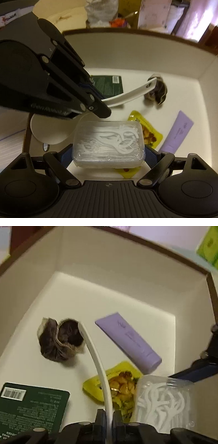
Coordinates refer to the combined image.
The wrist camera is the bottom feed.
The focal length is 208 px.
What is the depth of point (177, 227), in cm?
82.0
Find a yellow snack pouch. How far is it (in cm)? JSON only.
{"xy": [122, 381], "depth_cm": 25.8}
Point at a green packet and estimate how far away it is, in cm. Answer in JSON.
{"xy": [28, 412], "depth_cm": 19.8}
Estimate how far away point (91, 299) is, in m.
0.331
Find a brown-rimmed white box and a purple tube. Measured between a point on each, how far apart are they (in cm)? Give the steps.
Brown-rimmed white box: pixel (128, 270), depth ~ 31.3 cm
Purple tube: pixel (128, 342), depth ~ 28.8 cm
Difference across the image ~ 12.3 cm
Depth difference = 31.3 - 28.8 = 2.5 cm
Distance = sqrt(difference across the image**2 + depth difference**2) = sqrt(12.3**2 + 2.5**2) = 12.6 cm
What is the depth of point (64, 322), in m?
0.225
